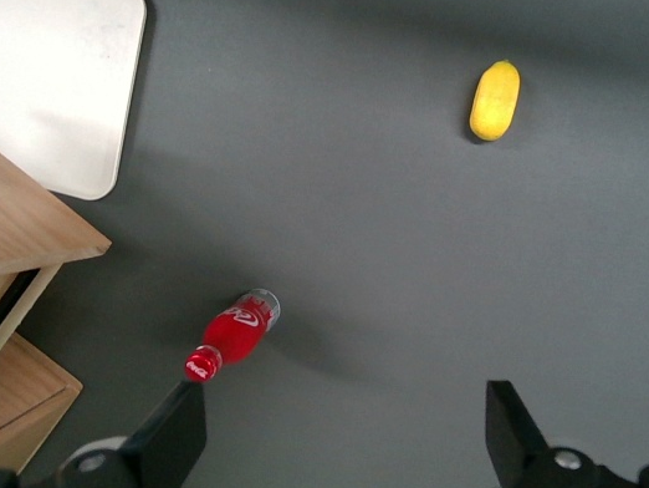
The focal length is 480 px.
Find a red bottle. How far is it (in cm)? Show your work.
Location: (235, 331)
Edges: (214, 319), (248, 353)
Apparent size = √((248 - 214)² + (353 - 319)²) = 48 px
Physical size ≈ 5.0 cm
Depth = focal length × physical size / apparent size = 480 × 5.0 / 48 = 50.0 cm
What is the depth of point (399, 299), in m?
0.60
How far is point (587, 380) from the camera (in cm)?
60.4
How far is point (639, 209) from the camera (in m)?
0.57
